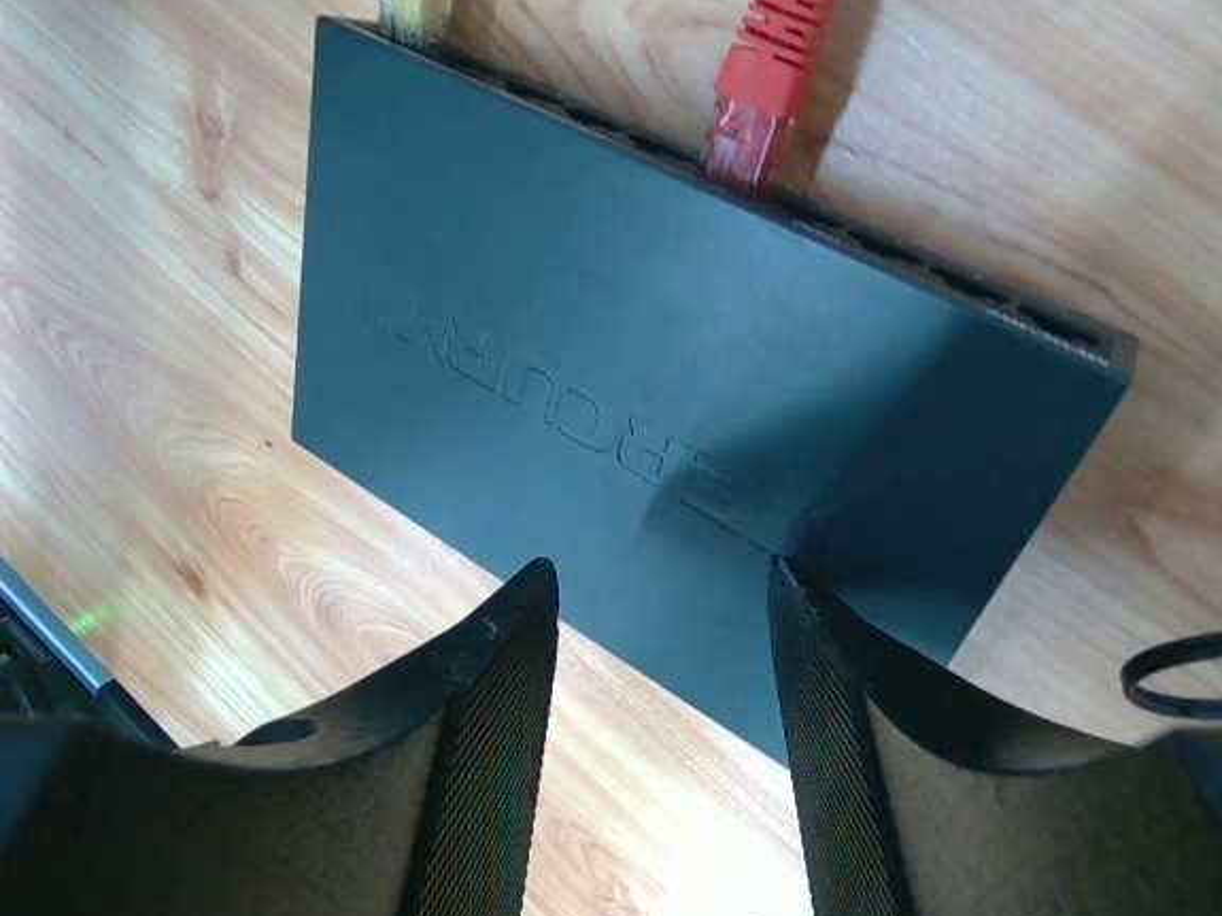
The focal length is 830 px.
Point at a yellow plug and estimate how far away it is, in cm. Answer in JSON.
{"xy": [409, 22], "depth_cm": 15.6}
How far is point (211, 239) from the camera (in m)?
0.23
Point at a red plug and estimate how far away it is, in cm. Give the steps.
Location: (761, 86)
Endpoints: (730, 52), (810, 86)
Size in the image = sqrt((810 - 730)^2 + (86 - 52)^2) = 87 px
Actual size: about 1.4 cm
Depth = focal length * actual size / size in the image = 830 * 1.4 / 87 = 13.4 cm
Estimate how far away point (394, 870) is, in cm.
6.1
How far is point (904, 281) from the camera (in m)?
0.12
